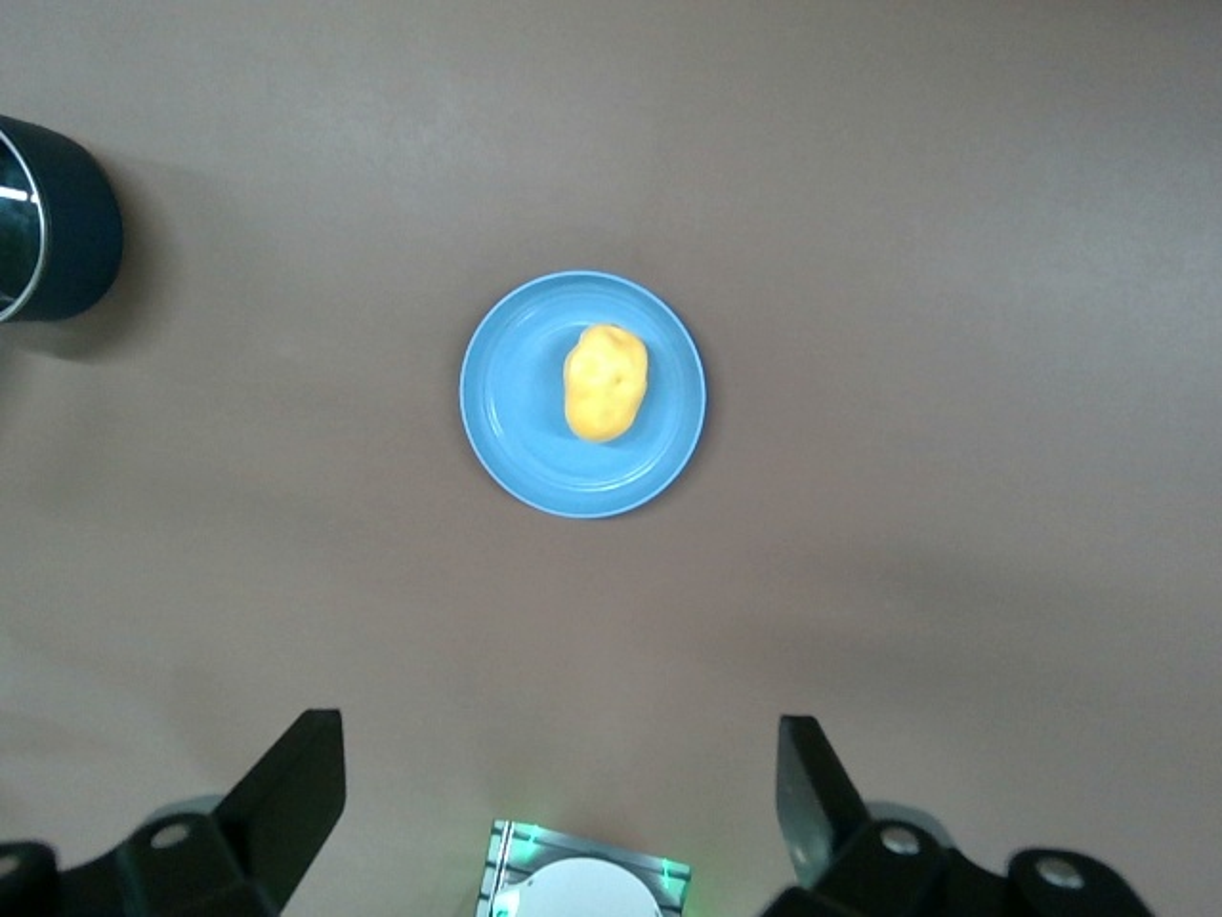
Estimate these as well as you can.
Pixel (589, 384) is 2.3 in above the table.
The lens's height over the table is 24.0 in.
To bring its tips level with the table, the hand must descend 18.3 in.
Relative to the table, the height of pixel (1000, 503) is 0.0 in.
